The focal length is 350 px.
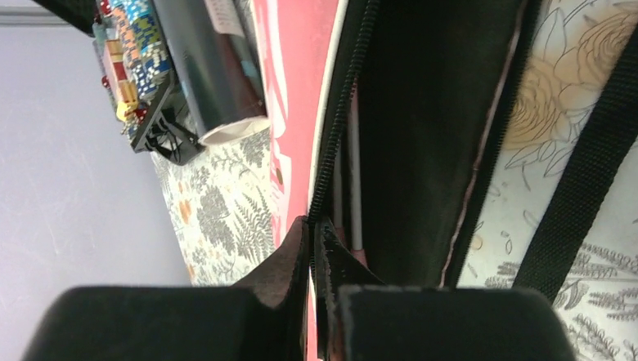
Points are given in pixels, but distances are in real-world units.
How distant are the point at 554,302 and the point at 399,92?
130mm

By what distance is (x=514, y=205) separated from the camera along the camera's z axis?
17.3 cm

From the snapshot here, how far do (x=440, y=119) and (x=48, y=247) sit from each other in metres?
0.828

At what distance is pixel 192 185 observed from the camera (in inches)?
22.58

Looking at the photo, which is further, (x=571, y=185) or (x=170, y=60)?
(x=170, y=60)

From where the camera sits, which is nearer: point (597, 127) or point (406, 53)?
point (597, 127)

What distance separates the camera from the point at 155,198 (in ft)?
2.756

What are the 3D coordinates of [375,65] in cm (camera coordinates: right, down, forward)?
(3.2, -6.4, 19.7)

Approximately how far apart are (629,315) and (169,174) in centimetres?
66.8

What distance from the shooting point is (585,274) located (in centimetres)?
15.7

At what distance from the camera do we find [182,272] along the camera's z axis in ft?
2.794

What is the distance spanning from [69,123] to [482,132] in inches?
33.89

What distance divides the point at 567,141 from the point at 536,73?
0.104ft

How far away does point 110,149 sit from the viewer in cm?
79.9

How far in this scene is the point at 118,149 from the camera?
2.650 feet

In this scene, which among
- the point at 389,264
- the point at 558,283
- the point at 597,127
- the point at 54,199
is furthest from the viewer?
the point at 54,199

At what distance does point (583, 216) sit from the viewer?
0.496 ft

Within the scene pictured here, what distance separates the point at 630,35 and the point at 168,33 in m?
0.304

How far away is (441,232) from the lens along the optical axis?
202 millimetres

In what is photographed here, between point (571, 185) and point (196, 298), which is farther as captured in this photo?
point (571, 185)

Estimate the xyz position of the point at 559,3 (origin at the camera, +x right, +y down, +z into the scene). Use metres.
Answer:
(0.095, -0.070, 0.139)

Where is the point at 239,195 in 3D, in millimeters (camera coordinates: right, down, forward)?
(-97, 18, 431)

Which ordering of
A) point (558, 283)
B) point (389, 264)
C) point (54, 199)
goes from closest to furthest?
point (558, 283) < point (389, 264) < point (54, 199)
